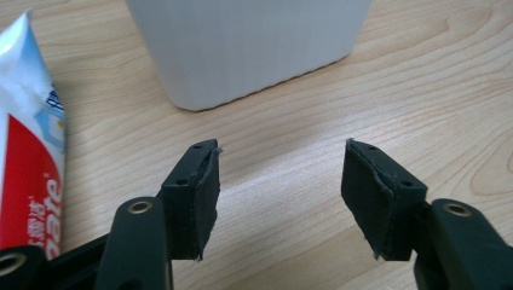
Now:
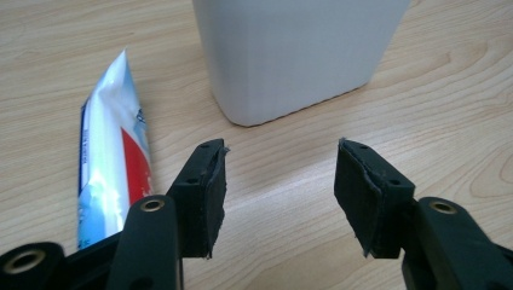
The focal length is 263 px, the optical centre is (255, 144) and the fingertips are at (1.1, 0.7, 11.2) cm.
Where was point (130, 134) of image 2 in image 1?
[26, 123]
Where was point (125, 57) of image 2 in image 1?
[26, 22]
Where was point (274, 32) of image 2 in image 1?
out of view
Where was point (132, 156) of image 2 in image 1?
[24, 152]
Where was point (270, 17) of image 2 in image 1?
out of view
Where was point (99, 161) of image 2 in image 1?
out of view
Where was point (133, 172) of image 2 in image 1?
[24, 173]
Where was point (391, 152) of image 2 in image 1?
[374, 140]
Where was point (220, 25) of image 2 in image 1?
out of view
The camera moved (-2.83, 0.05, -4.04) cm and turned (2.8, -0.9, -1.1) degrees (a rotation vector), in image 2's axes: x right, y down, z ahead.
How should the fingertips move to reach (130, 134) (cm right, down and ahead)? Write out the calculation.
In image 1: (26, 123)
Lens distortion: small
Without the rotation = (26, 123) rotated by (-2.8, 0.9, 1.1) degrees = (34, 132)
Shift in x = 34 - 130 = -96 px
Pixels from centre = 34 - 255 = -221 px
Depth = (focal length · move right - pixels from centre · move ahead) / shift = (263 · (-2.83) - (-221) · (-4.04)) / (-96) = (-744.29 - 892.84) / (-96) = -1637.13 / (-96) = 17.1 cm
Right of the camera = (x - centre x) · depth / focal length = (130 - 255) · 17.1 / 263 = -8.1 cm
Down from the camera = (y - centre y) · depth / focal length = (134 - 144) · 17.1 / 263 = -0.7 cm
From the fingertips = (right, down, depth) - fingertips = (-8.1, -0.7, 17.1) - (1.1, 0.7, 11.2) = (-9.2, -1.4, 5.9) cm
Between the fingers? no
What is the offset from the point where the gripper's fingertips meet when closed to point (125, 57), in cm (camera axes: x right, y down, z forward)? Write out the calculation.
In image 1: (26, 22)
Lens distortion: small
Without the rotation = (26, 22) rotated by (-2.8, 0.9, 1.1) degrees = (40, 35)
Shift in x = 40 - 125 = -85 px
Pixels from centre = 40 - 255 = -215 px
Depth = (focal length · move right - pixels from centre · move ahead) / shift = (263 · (-2.83) - (-215) · (-4.04)) / (-85) = (-744.29 - 868.6) / (-85) = -1612.89 / (-85) = 19.0 cm
Right of the camera = (x - centre x) · depth / focal length = (125 - 255) · 19.0 / 263 = -9.4 cm
Down from the camera = (y - centre y) · depth / focal length = (57 - 144) · 19.0 / 263 = -6.3 cm
From the fingertips = (right, down, depth) - fingertips = (-9.4, -6.3, 19.0) - (1.1, 0.7, 11.2) = (-10.5, -7.0, 7.8) cm
Between the fingers? no
